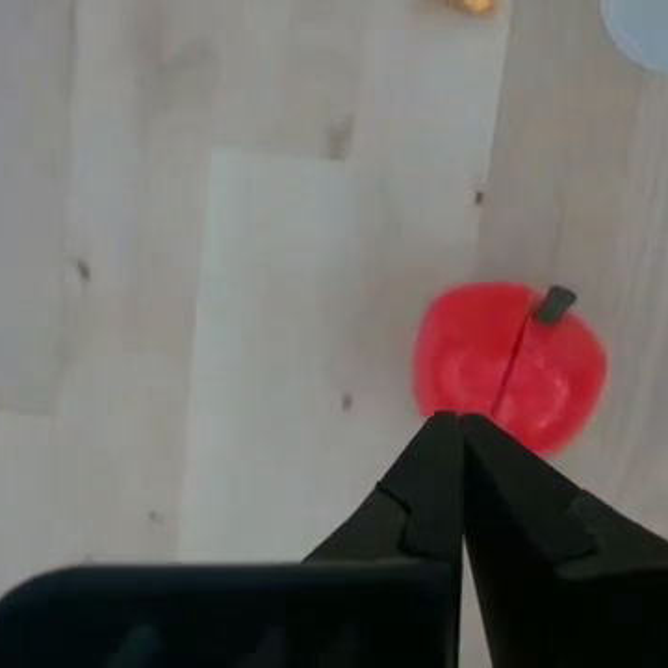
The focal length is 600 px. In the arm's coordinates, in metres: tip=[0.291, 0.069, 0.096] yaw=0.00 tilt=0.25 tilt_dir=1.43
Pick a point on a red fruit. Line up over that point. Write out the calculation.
Red fruit: at (511, 364)
Where the gripper would land: (439, 385)
Error right in the image ≈ 0.020 m
Error up in the image ≈ 0.006 m
Image right, in the arm's axes = (cos(yaw), sin(yaw)) = (cos(0.00), sin(0.00)) = (1.000, 0.000)
Image up, in the arm's axes = (-sin(yaw), cos(yaw)) = (0.000, 1.000)
Move = error right · image right + error up · image up = 0.020 · (1.000, 0.000) + 0.006 · (0.000, 1.000) = (0.020, 0.006) m
Goal = tip + move = (0.291, 0.069) + (0.020, 0.006) = (0.311, 0.075) m
Length of the move = √(0.020² + 0.006²) = 0.021 m
Lined up before moving (within 0.02 m)? 0.021 ≥ 0.02, so no
